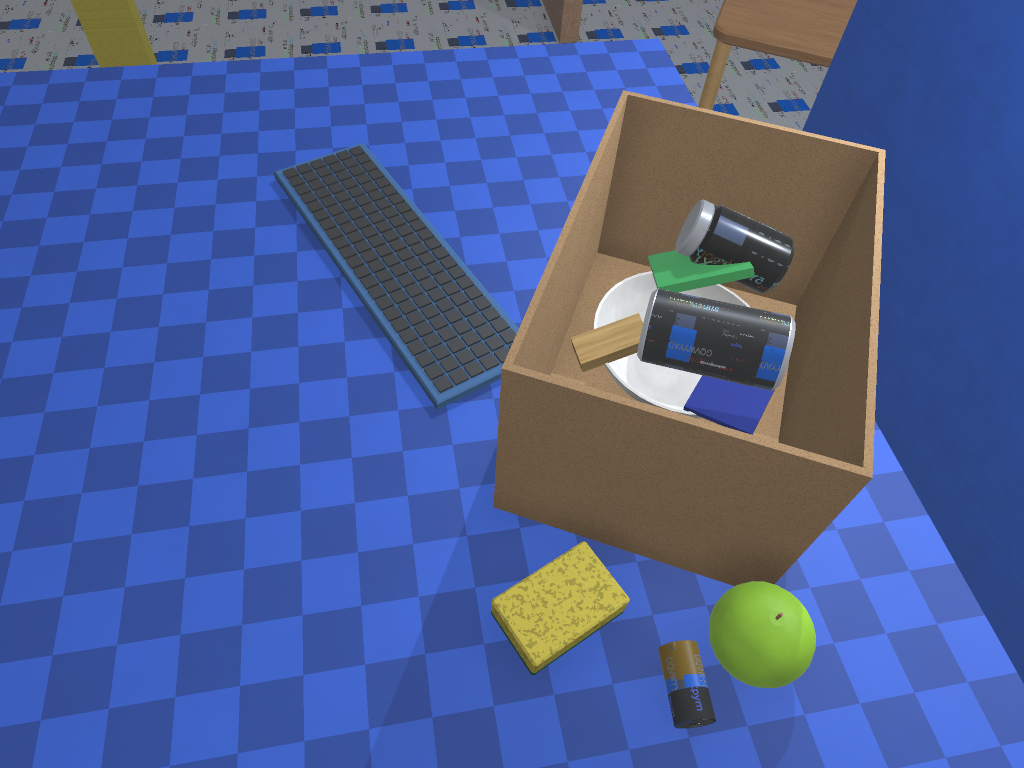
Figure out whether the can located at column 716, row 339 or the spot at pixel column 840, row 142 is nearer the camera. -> the can located at column 716, row 339
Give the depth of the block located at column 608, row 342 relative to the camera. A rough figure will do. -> 0.68 m
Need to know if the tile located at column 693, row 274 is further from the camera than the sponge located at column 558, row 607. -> yep
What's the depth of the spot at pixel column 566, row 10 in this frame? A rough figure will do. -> 2.35 m
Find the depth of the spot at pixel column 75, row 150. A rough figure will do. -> 0.98 m
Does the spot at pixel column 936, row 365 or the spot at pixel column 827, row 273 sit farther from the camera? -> the spot at pixel column 936, row 365
